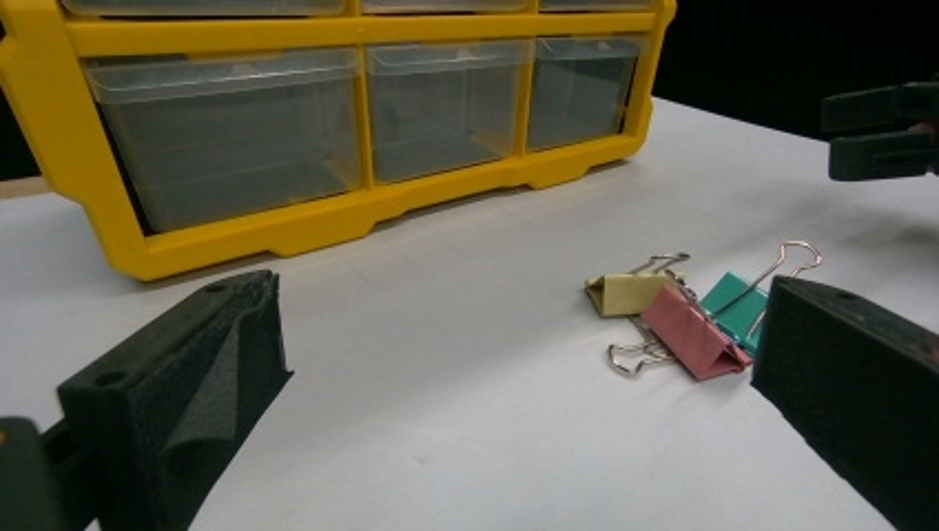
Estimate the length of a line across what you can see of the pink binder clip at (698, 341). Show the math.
Physical span ≈ 4.3 cm
Opposite edges: (657, 294), (726, 372)
Span in pixels = √((726 − 657)² + (372 − 294)²) = 104 px
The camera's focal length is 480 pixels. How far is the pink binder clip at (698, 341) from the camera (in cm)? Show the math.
Distance from the camera = focal length × physical span ÷ span in pixels = 480 × 4.3 ÷ 104 = 19.8 cm
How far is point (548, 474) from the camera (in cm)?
16.1
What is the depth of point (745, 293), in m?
0.225
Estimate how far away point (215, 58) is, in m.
0.213
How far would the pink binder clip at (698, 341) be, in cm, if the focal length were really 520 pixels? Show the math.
Distance from the camera = focal length × physical span ÷ span in pixels = 520 × 4.3 ÷ 104 = 21.5 cm
